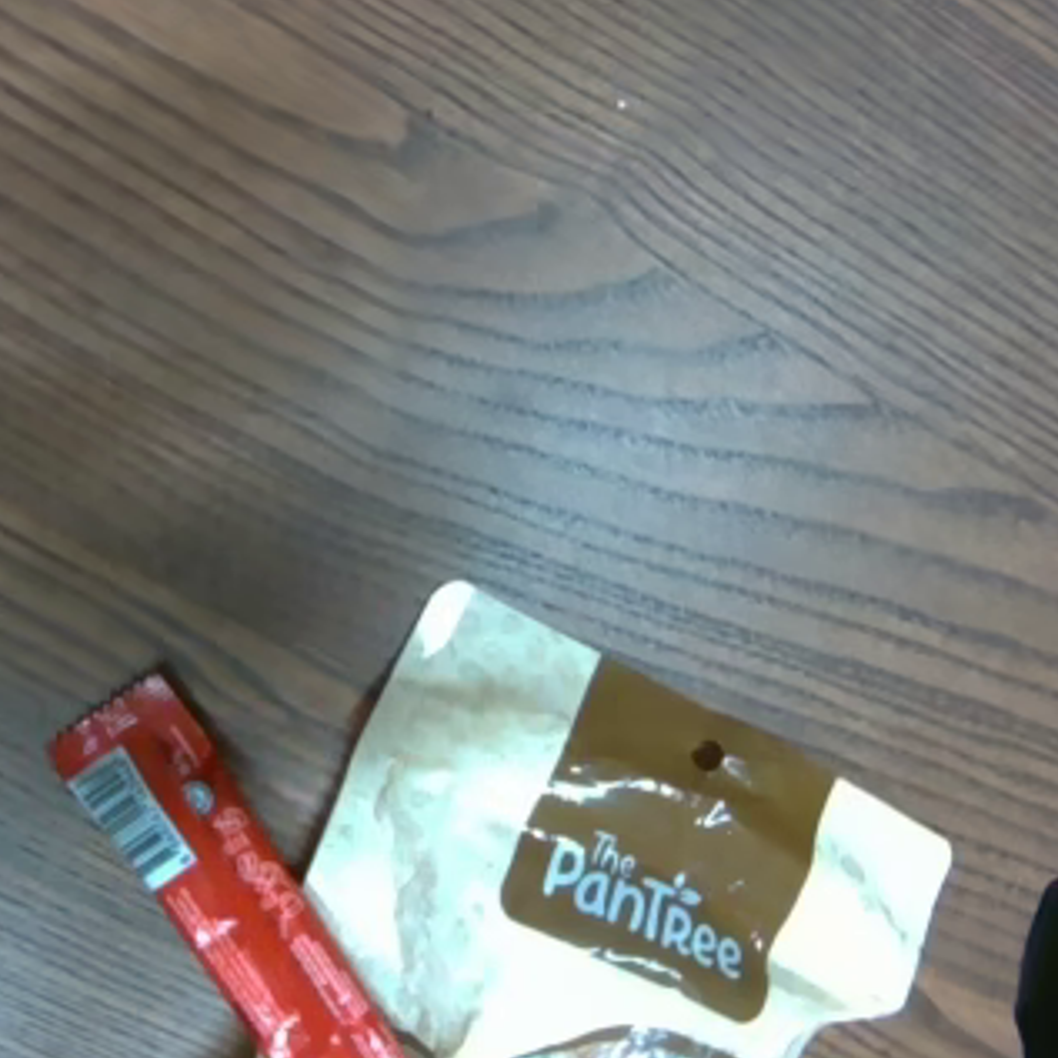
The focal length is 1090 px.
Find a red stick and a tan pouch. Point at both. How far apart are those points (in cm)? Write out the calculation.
Red stick: at (251, 922), depth ≈ 25.0 cm
Tan pouch: at (662, 906), depth ≈ 25.6 cm
Difference in the image plane ≈ 9.6 cm
Depth difference = 25.6 - 25.0 = 0.6 cm
Straight-line distance = √(difference in the image plane² + depth difference²) = √(9.6² + 0.6²) = 9.6 cm
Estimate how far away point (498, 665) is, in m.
0.262
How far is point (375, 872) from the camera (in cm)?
25.7
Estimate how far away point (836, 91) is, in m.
0.257
